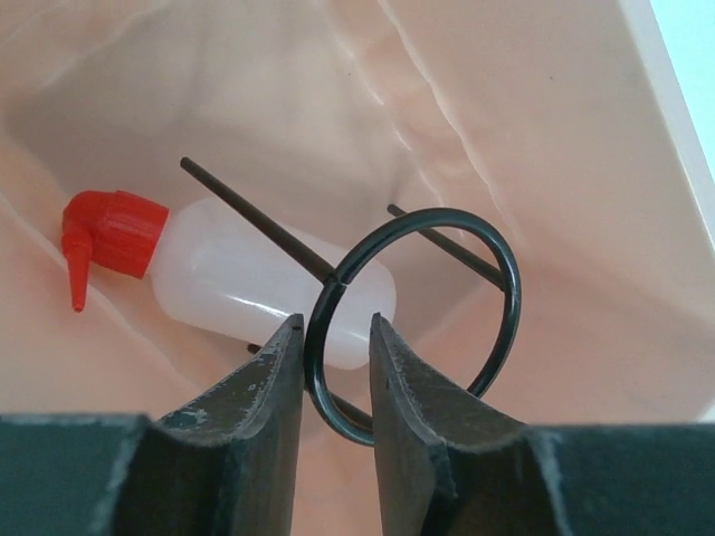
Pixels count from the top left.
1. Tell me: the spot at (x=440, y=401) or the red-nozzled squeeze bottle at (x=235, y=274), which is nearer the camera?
the spot at (x=440, y=401)
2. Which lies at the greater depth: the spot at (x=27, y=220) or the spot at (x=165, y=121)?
the spot at (x=165, y=121)
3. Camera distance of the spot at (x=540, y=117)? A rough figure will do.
20 cm
